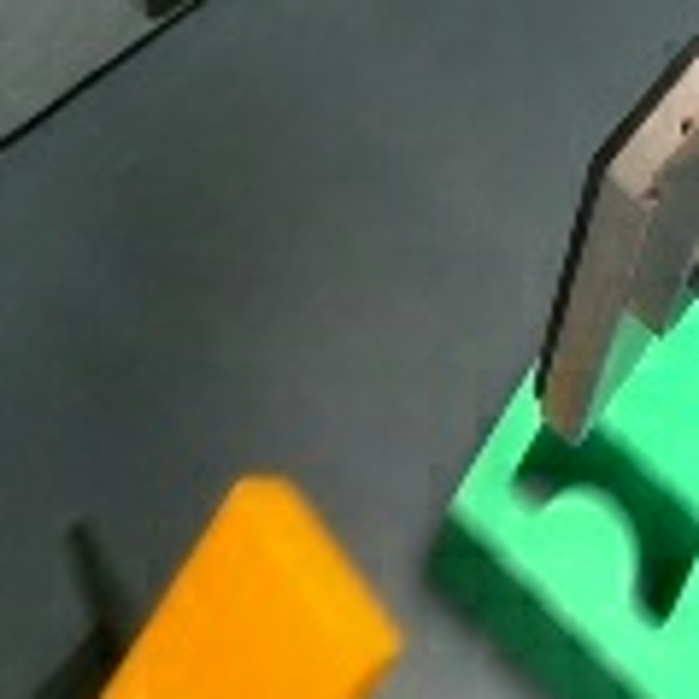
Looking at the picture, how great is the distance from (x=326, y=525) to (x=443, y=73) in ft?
0.639

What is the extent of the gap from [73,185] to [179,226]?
2.03 inches

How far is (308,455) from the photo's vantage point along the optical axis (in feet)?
1.230

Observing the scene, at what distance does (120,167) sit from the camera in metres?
0.421

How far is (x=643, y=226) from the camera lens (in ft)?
0.358

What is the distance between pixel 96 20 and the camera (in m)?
0.430

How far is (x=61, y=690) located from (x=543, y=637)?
170 millimetres

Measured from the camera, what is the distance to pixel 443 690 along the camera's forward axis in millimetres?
344

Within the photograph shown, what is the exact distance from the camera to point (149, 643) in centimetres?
24.1

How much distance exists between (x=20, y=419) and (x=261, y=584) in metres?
0.176

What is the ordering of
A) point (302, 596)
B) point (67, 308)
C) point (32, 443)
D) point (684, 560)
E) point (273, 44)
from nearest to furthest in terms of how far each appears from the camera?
point (302, 596) → point (684, 560) → point (32, 443) → point (67, 308) → point (273, 44)

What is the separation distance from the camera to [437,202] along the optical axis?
1.416ft

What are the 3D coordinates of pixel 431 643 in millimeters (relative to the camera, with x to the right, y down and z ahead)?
(31, 83, 350)

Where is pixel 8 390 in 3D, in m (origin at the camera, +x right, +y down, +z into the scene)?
(-0.140, 0.013, 0.371)

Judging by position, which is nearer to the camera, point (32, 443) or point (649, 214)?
point (649, 214)

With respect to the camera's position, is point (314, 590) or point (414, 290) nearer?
point (314, 590)

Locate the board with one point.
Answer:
(649, 602)

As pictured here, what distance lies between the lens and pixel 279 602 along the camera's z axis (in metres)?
0.229
